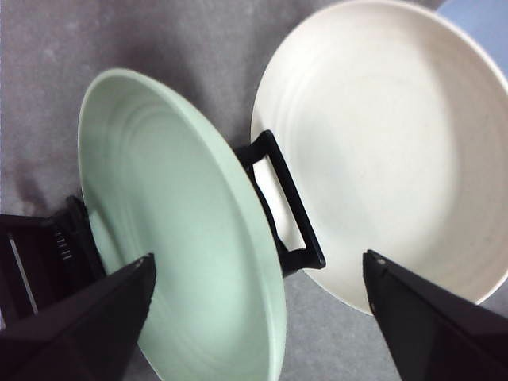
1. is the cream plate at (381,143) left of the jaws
No
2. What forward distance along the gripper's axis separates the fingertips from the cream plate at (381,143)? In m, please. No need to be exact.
Approximately 0.13 m
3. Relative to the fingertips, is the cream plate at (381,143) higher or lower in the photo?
Higher
